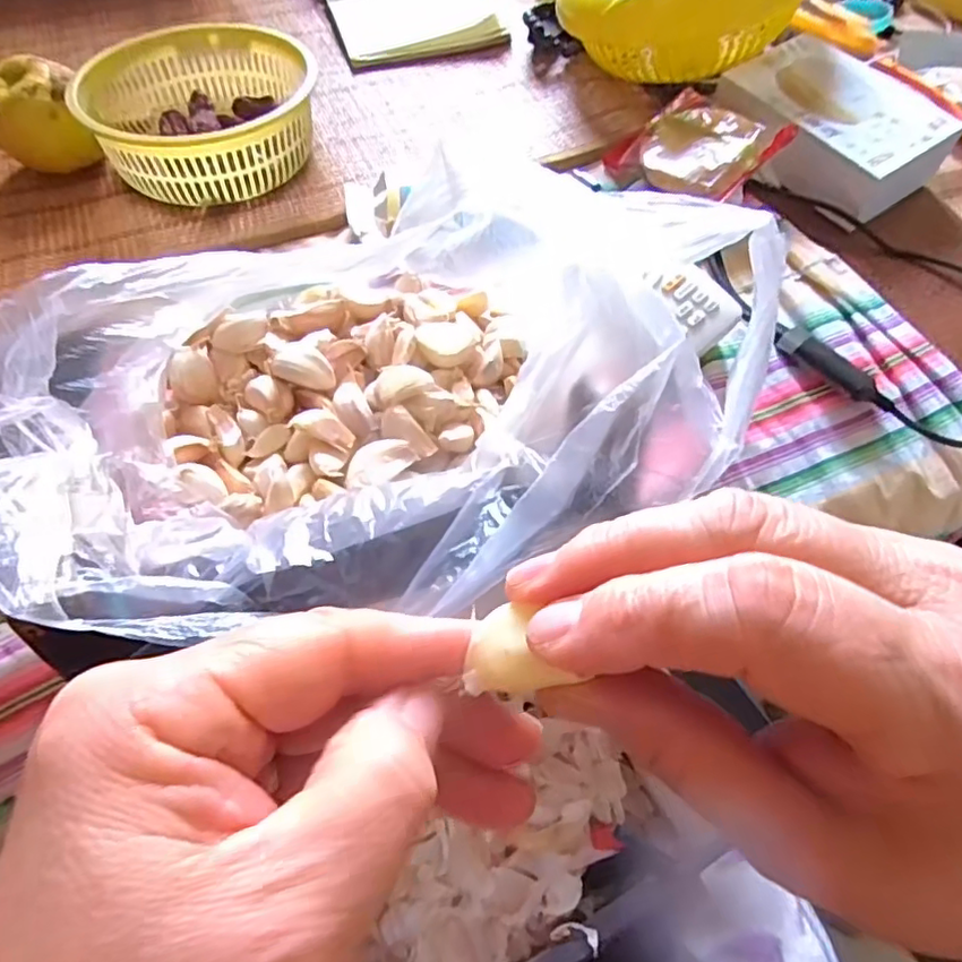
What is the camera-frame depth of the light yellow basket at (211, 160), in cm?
46.1
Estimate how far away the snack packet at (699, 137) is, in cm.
44.9
